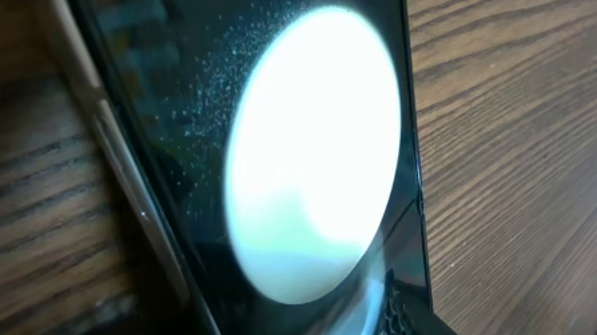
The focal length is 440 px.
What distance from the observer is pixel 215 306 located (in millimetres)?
85

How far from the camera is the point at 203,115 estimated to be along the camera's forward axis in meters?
0.07

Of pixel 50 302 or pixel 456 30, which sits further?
pixel 456 30

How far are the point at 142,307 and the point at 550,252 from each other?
0.683 ft

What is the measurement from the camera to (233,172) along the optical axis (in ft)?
0.26

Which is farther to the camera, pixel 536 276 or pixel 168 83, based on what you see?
pixel 536 276

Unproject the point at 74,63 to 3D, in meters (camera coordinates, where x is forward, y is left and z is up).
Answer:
(0.063, 0.033, 0.015)

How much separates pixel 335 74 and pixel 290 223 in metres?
0.03

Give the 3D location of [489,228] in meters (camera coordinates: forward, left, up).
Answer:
(0.168, -0.075, -0.024)

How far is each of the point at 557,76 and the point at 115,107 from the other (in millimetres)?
165

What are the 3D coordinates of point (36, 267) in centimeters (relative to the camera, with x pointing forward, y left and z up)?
(7.3, 4.3, -1.6)

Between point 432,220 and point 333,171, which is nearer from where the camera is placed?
point 333,171

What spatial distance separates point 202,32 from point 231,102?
0.041 feet

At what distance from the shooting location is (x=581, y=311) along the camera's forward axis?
0.29 m

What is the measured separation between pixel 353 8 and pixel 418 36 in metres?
0.03

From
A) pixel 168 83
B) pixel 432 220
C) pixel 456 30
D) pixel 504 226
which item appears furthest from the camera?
pixel 504 226

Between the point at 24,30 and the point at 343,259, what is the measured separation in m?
0.08

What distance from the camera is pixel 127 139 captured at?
68mm

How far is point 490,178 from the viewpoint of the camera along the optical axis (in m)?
0.16

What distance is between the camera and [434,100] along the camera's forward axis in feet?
0.40

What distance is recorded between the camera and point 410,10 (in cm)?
10.5

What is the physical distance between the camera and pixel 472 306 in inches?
7.08

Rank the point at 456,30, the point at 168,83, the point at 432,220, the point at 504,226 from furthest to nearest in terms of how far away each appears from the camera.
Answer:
1. the point at 504,226
2. the point at 432,220
3. the point at 456,30
4. the point at 168,83
